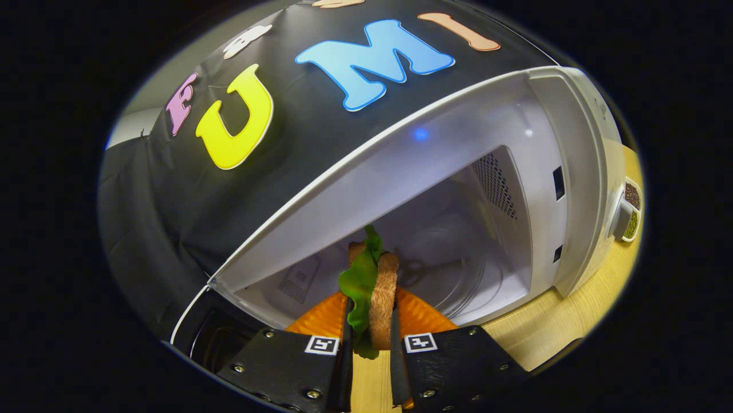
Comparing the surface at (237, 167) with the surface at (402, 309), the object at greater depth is the surface at (237, 167).
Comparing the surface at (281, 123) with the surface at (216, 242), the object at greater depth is the surface at (216, 242).
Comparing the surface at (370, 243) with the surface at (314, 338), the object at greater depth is the surface at (370, 243).
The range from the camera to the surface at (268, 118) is thirty-five centimetres.
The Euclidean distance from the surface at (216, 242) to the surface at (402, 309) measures sixty-eight centimetres.
